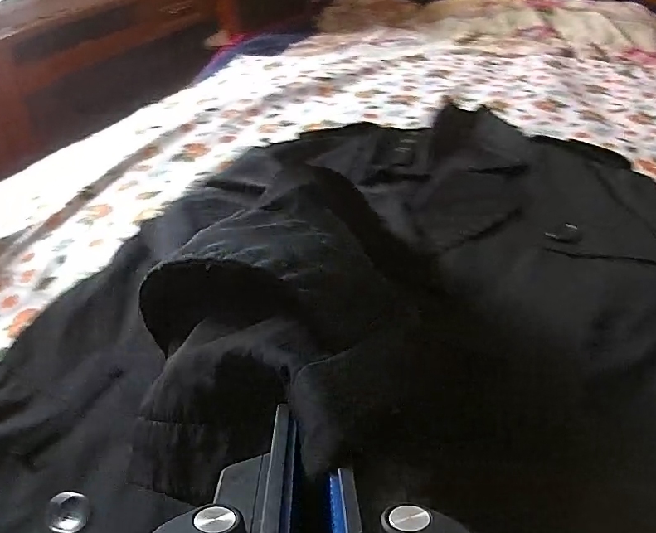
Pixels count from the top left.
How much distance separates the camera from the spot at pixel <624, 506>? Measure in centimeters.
~18cm
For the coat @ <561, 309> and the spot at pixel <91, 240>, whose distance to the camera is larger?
The spot at pixel <91, 240>
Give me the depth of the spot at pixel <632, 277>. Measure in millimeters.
~304mm
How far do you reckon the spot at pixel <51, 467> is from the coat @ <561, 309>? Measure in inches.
~12in
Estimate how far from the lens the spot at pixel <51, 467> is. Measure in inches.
~9in
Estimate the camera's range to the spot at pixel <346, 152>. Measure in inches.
~21in
